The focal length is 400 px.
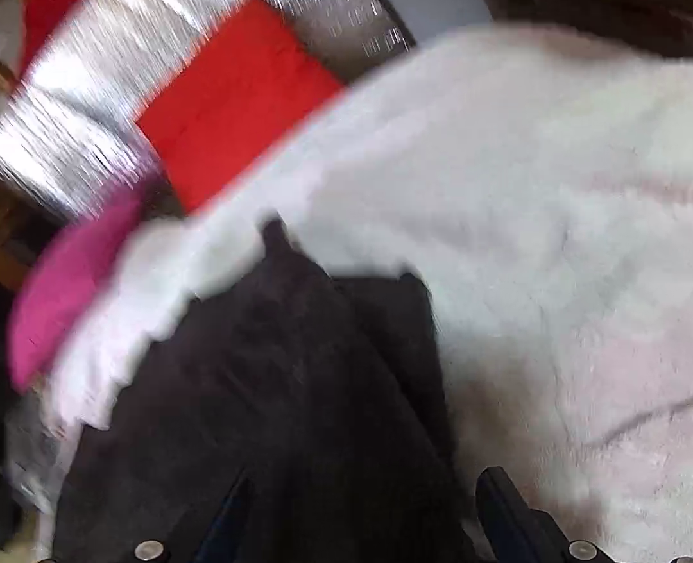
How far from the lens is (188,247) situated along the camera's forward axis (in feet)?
2.091

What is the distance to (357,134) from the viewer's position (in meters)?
0.480

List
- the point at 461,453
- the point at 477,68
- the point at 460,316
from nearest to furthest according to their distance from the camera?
the point at 461,453, the point at 460,316, the point at 477,68

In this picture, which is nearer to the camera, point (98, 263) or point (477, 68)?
point (477, 68)

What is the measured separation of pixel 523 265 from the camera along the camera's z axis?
0.219 m

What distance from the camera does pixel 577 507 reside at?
127 mm

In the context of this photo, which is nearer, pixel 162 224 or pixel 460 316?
pixel 460 316

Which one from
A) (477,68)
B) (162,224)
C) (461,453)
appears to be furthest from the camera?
(162,224)

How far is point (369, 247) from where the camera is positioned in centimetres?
31.2

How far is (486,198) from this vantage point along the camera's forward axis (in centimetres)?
27.1

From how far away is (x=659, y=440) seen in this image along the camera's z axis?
0.124 m

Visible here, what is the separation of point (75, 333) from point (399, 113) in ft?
2.265

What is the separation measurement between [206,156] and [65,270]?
13.72 inches

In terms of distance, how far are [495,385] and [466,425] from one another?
26 millimetres

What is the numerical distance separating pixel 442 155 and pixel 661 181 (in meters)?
0.188

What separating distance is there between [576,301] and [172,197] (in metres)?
0.965

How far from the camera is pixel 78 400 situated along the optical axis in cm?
64.1

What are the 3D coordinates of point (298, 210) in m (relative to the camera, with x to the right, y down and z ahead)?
(-0.054, -0.081, 0.436)

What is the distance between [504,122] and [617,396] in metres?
0.260

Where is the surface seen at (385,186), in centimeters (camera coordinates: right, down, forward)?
(3.5, -8.7, 35.2)

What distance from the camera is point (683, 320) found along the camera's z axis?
5.68 inches

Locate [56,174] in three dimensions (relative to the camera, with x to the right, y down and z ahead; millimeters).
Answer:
(-781, -340, 840)
